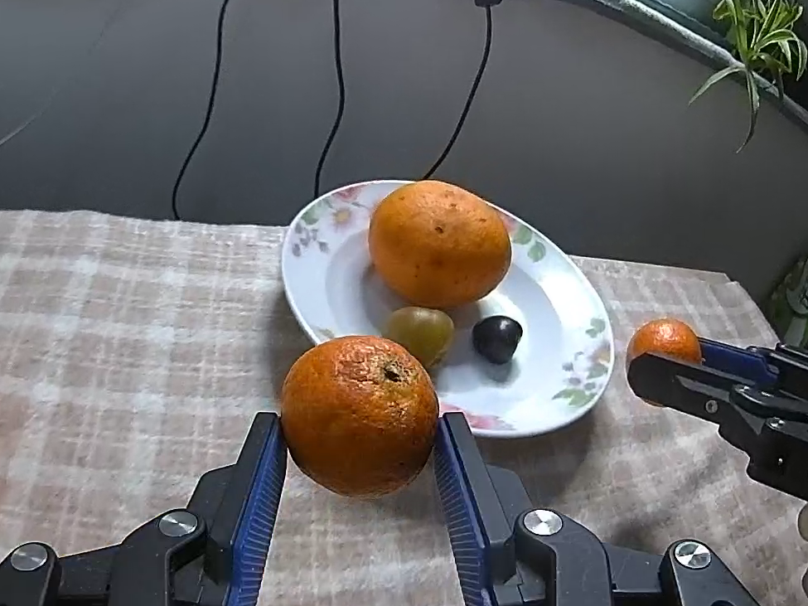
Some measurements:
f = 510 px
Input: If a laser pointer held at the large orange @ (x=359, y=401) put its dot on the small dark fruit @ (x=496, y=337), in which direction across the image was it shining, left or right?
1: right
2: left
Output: 1
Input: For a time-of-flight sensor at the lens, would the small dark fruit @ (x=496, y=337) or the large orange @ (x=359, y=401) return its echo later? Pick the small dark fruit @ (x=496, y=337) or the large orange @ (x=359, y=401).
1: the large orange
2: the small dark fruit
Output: 2
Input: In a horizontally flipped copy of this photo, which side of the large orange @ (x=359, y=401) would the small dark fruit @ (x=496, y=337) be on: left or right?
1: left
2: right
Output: 1
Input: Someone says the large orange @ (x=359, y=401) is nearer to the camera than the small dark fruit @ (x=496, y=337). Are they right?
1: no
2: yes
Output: 2
